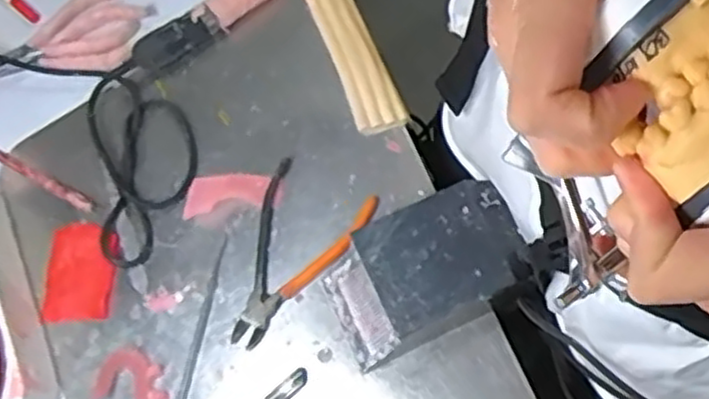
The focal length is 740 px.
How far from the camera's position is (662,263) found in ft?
0.695

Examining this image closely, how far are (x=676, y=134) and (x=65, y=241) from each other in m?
0.521

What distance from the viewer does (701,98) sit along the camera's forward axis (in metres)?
0.210

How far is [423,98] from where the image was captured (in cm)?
144.2

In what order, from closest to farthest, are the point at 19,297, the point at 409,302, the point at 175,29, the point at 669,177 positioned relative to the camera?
the point at 669,177 < the point at 409,302 < the point at 19,297 < the point at 175,29

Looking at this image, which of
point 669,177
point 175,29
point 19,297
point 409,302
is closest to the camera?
point 669,177

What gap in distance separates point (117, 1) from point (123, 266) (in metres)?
0.244

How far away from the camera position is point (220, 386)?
0.579 meters

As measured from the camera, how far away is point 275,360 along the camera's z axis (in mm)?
579

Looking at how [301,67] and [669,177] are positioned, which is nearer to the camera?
[669,177]

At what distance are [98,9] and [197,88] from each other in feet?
0.379

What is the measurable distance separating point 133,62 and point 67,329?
22.5cm

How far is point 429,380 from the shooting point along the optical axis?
560 mm

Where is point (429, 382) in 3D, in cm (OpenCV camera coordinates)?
(5.9, 14.1, 56.0)

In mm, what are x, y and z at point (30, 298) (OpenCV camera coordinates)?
(-241, 76, 596)

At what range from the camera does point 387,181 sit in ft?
2.009

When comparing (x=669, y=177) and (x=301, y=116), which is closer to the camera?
(x=669, y=177)

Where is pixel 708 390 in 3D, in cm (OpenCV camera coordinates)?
(24.0, 12.9, 46.6)

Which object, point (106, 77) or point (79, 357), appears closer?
point (79, 357)

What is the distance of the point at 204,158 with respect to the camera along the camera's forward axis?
2.092 ft

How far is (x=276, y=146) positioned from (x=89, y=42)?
0.187m

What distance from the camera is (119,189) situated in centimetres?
63.9

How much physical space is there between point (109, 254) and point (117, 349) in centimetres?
7.7
